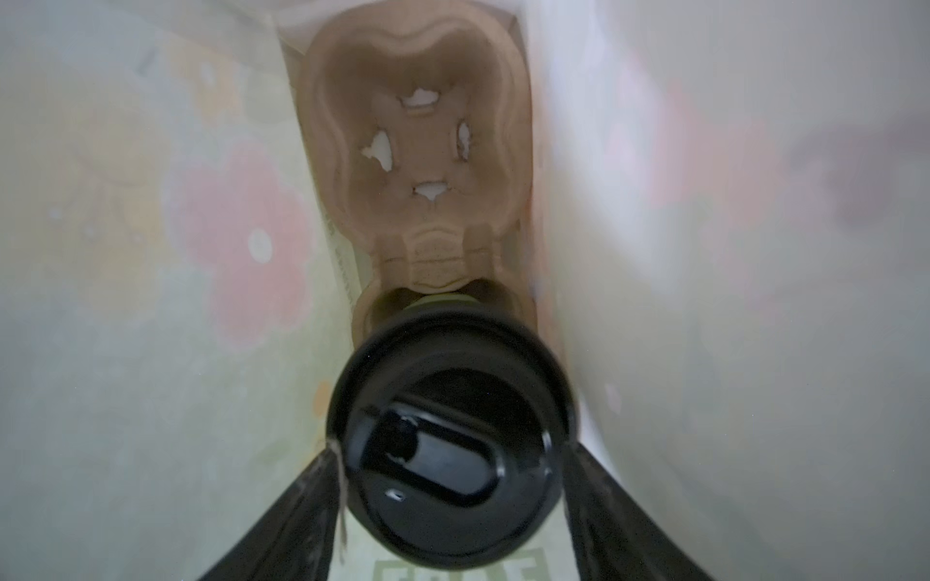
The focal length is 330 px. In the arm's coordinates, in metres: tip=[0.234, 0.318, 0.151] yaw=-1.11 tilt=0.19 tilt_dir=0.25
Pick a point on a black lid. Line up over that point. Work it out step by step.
Black lid: pixel (450, 420)
Going straight down, the gripper lands at: (447, 446)
Offset right in the image ≈ 0.002 m
Offset up in the image ≈ 0.006 m
Image right, in the arm's axes = (cos(yaw), sin(yaw)) = (cos(-1.11), sin(-1.11)) = (0.445, -0.896)
Image up, in the arm's axes = (-sin(yaw), cos(yaw)) = (0.896, 0.445)
Move = offset right × image right + offset up × image up = 0.002 × (0.445, -0.896) + 0.006 × (0.896, 0.445) = (0.006, 0.001) m
Goal = tip + move = (0.234, 0.318) + (0.006, 0.001) = (0.240, 0.319) m
Distance to move = √(0.006² + 0.001²) = 0.006 m
Already lined up (within 0.02 m)? 0.006 < 0.02, so yes
